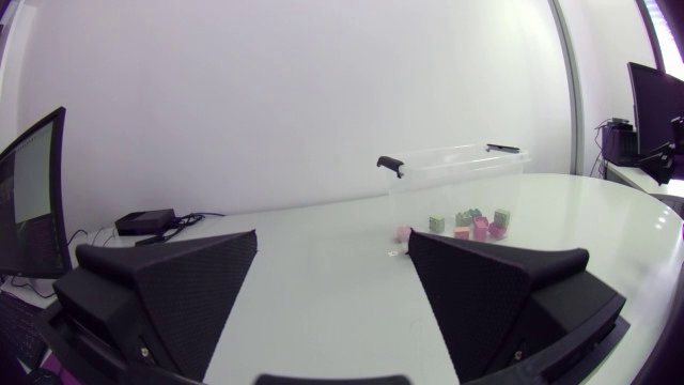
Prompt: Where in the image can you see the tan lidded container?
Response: I can't tell, because I don't see any tan lidded container.

Prompt: what is distance of the container to the camera
Response: roughly 34.3 centimetres

Prompt: Could you estimate how far the spot at pixel (x=414, y=104) is from the camera?
Response: roughly 78.0 centimetres

